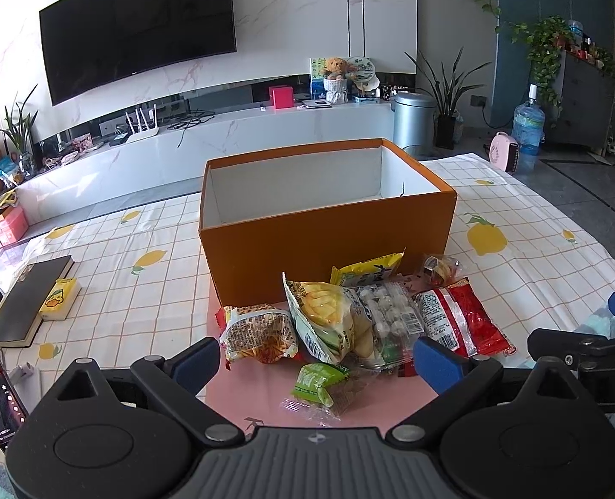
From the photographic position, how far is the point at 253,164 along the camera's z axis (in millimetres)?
487

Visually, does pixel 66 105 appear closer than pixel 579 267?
No

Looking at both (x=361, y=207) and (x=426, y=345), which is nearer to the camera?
(x=426, y=345)

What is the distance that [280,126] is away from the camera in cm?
171.8

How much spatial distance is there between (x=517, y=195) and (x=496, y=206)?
0.103m

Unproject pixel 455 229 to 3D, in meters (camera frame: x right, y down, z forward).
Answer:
(0.244, -0.035, 0.486)

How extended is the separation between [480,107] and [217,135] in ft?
6.657

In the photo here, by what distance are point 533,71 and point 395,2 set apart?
56.14 inches

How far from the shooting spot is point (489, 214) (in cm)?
52.0

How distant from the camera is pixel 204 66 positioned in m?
1.609

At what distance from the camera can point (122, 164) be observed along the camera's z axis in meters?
1.583

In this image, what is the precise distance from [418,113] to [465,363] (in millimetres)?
1783

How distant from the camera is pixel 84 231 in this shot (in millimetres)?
569

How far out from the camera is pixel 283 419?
25.8 centimetres

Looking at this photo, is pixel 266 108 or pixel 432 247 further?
pixel 266 108

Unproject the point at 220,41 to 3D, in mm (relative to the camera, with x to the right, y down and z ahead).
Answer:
(-494, -1174, 1457)

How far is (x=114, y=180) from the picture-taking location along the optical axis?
1.621 metres
